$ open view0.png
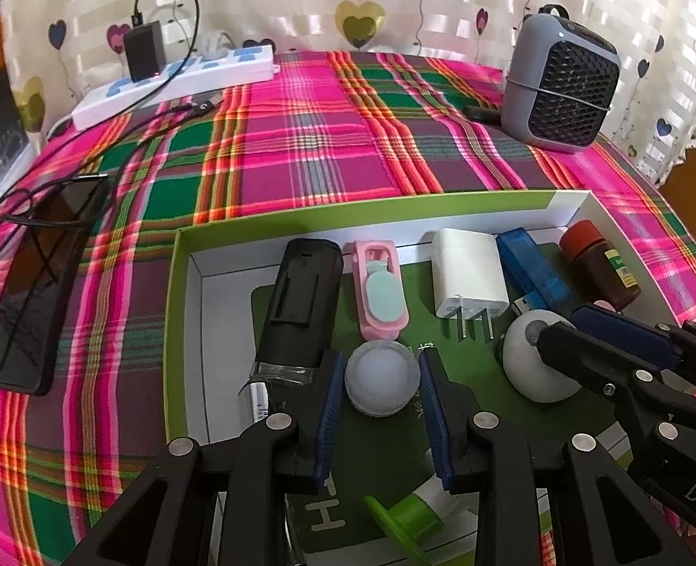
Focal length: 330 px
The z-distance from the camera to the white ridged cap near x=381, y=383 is 11.2 cm.
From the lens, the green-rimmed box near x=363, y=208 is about 14.1 cm away.
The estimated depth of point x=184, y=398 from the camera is 10.0 cm.
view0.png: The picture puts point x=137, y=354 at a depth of 12.8 cm.
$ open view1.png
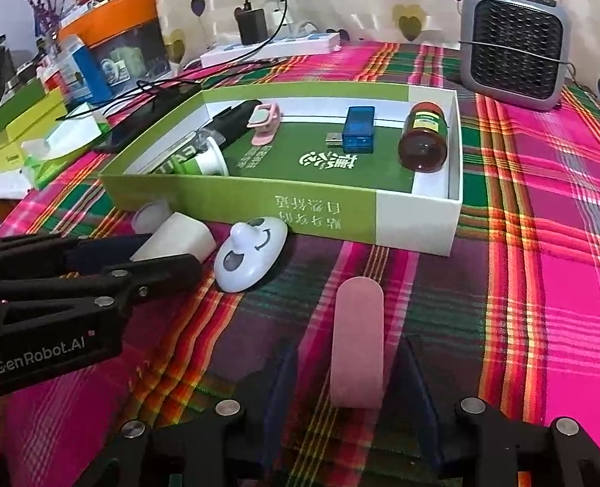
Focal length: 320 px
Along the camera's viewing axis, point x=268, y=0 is 50.2 cm out.
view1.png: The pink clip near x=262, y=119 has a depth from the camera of 23.7 cm.
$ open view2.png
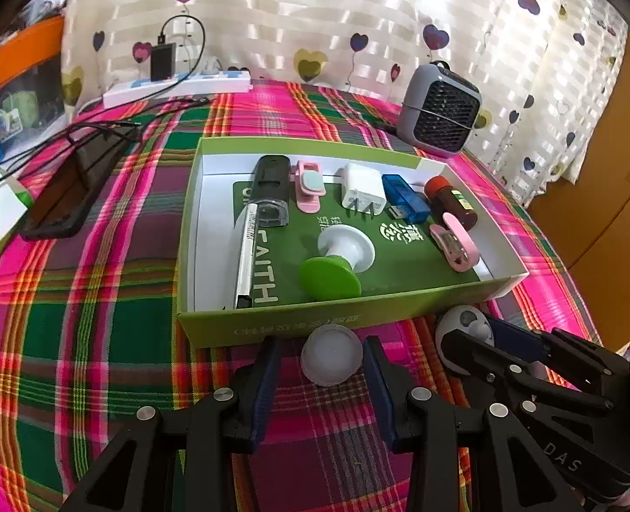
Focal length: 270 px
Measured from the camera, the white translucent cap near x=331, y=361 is 11.1 cm away.
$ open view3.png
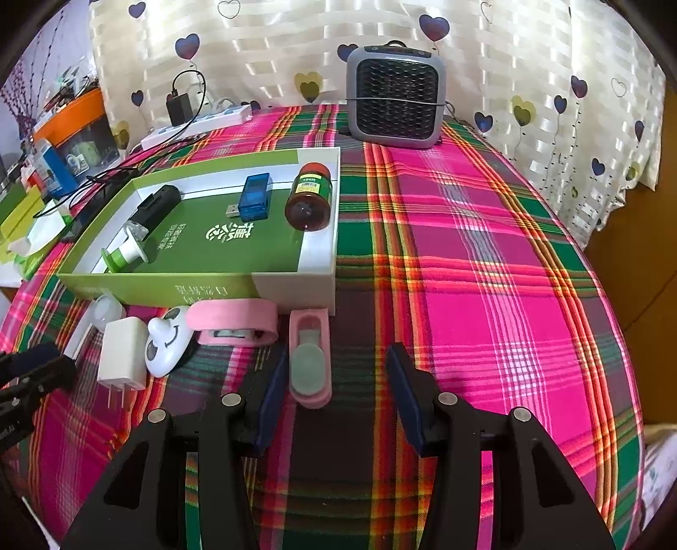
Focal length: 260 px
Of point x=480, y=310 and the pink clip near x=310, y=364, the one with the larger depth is point x=480, y=310.
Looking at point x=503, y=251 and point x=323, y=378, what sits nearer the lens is point x=323, y=378.
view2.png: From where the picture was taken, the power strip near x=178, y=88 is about 31.4 cm away.
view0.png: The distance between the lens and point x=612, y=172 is 25.9 cm.
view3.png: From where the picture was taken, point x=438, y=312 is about 13.9 cm away.
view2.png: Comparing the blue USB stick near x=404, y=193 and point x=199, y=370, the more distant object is the blue USB stick near x=404, y=193.
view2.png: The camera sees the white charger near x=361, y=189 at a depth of 19.1 cm.
